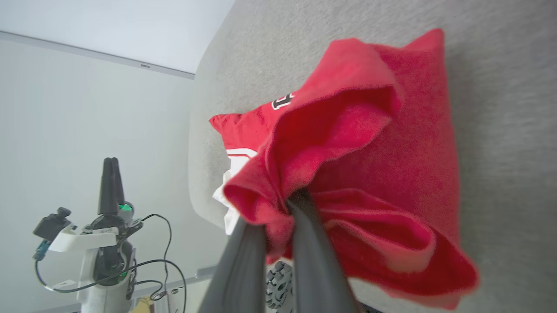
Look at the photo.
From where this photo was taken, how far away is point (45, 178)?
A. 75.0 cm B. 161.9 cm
A.
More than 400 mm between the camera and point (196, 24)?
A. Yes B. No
A.
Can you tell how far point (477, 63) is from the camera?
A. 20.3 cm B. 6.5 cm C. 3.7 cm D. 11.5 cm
D.
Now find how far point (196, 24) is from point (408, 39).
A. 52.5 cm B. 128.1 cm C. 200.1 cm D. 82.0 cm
D.
